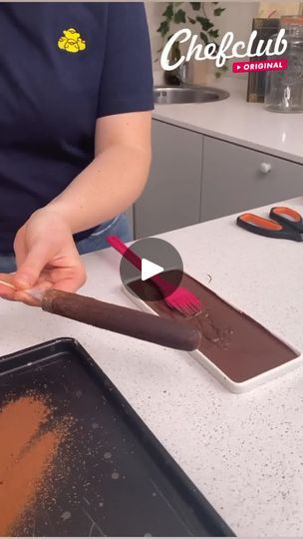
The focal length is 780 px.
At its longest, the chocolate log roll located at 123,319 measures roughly 183 mm.
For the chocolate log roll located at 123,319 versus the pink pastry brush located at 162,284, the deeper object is the pink pastry brush.
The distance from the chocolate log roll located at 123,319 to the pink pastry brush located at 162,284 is 254 mm.
